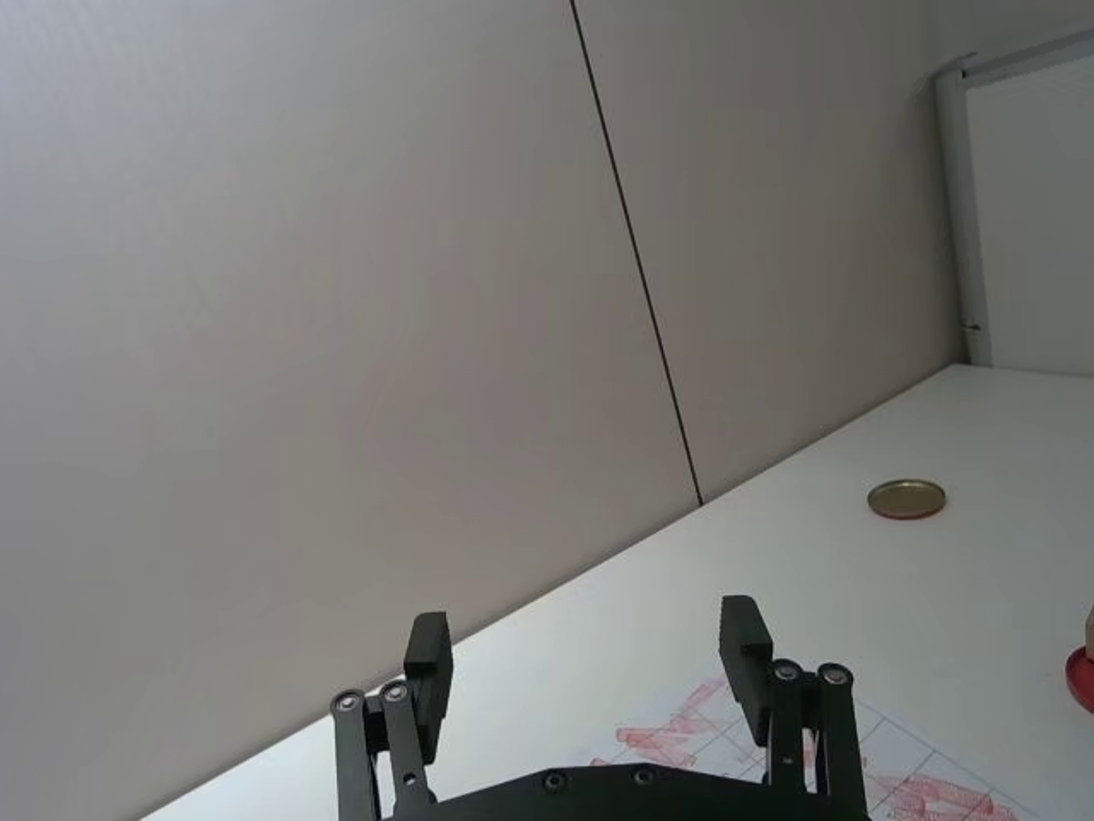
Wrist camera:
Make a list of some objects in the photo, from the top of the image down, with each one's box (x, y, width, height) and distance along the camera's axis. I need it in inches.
gold metal lid: [867, 479, 80, 41], 22.0 in
paper with red scribbles: [574, 672, 465, 149], 15.8 in

